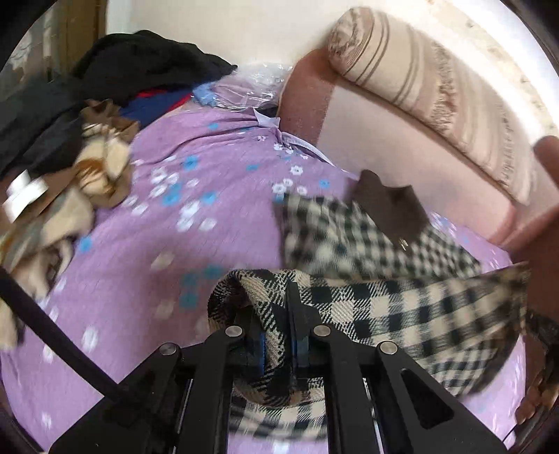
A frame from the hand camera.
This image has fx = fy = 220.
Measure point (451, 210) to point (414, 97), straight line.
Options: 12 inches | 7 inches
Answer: 12 inches
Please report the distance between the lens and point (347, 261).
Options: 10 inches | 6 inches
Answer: 10 inches
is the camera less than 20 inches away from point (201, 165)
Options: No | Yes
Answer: Yes
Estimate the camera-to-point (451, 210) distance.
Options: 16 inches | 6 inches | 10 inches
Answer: 16 inches
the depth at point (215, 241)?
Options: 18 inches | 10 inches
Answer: 10 inches
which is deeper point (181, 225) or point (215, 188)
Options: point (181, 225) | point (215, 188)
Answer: point (215, 188)
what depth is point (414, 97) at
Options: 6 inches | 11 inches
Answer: 11 inches
